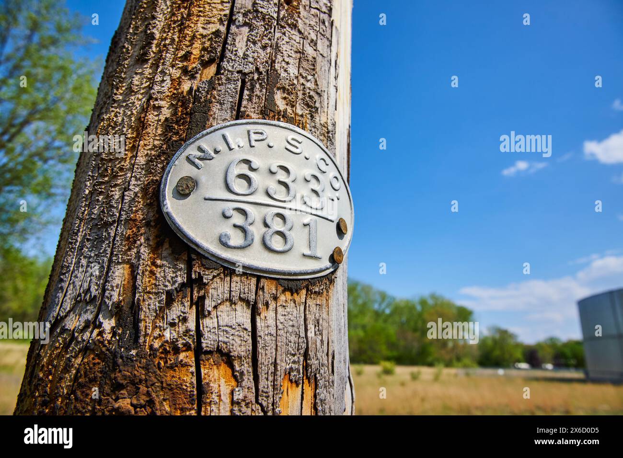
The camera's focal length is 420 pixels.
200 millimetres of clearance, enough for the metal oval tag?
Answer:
yes
